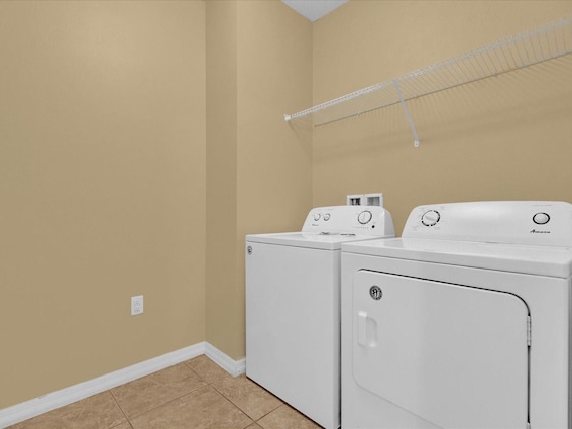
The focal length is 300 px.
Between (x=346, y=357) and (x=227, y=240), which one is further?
(x=227, y=240)

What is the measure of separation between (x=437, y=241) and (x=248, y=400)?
45.9 inches

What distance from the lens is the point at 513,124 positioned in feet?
4.49

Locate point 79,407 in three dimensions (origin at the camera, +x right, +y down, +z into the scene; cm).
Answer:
(-98, 92, 142)

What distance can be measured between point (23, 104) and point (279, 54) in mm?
1429

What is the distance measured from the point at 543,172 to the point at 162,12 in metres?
2.17

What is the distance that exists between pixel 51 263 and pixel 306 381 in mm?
1312

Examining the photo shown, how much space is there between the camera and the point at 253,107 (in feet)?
5.98

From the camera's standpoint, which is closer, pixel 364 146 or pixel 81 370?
pixel 81 370

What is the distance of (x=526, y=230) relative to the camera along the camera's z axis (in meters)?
1.10

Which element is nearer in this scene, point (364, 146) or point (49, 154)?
point (49, 154)

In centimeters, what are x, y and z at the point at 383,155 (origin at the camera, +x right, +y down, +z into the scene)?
(60, -36, 182)

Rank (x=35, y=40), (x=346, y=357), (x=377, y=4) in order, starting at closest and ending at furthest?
(x=346, y=357) → (x=35, y=40) → (x=377, y=4)

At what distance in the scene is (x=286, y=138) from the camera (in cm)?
202

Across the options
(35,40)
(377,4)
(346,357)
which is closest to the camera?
(346,357)

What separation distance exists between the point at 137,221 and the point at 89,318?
546 mm

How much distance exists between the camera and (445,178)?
1.57m

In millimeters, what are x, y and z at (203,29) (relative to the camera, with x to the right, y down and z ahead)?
(-547, -1222, 1978)

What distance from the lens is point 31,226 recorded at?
1372mm

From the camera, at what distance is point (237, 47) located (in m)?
1.74

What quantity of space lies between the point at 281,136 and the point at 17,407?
1.92 m

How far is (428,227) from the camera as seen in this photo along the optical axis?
4.44ft

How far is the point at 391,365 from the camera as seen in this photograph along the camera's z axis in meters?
1.00
